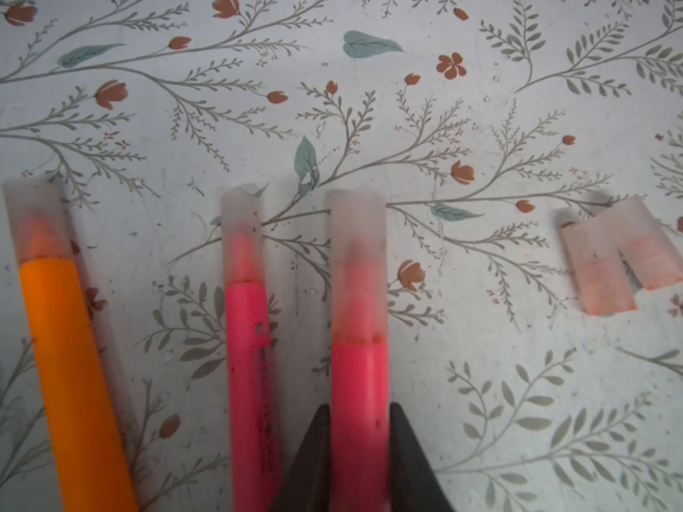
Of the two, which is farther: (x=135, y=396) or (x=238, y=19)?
(x=238, y=19)

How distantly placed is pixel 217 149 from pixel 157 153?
0.089ft

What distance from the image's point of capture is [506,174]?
13.1 centimetres

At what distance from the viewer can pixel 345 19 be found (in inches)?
6.24

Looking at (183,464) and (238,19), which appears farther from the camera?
(238,19)

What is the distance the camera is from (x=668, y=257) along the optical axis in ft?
0.36

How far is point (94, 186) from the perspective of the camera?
0.436ft

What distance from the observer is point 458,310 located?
0.12 meters

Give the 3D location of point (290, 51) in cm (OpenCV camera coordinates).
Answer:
(-2.6, -10.0, 15.3)

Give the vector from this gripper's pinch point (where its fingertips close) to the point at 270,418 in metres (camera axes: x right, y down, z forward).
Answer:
(-0.028, 0.000, 0.003)

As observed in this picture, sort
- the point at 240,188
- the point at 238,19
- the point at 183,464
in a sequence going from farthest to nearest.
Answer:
the point at 238,19, the point at 240,188, the point at 183,464

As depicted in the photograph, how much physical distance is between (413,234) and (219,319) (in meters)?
0.09

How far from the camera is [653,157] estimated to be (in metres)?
0.13

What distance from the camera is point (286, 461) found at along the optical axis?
10.2 cm

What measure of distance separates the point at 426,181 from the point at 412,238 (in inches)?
1.07

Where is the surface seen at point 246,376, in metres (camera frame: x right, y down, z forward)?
(-0.031, 0.038, 0.097)

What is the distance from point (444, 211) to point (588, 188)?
0.231ft

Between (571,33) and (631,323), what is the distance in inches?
5.90

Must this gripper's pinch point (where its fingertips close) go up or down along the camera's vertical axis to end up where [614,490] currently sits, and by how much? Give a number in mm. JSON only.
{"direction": "down", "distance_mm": 27}

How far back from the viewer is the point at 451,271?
0.12 metres

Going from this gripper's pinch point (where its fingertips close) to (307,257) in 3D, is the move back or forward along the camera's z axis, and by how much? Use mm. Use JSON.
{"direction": "forward", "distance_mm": 28}

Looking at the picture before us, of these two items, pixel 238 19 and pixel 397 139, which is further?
pixel 238 19

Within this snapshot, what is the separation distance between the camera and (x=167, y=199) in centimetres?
13.0

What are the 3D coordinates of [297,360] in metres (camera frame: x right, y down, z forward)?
(-0.016, 0.037, 0.111)

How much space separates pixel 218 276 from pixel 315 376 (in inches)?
2.14

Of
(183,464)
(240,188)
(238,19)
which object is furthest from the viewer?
(238,19)

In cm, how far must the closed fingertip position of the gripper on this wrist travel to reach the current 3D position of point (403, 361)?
2.8
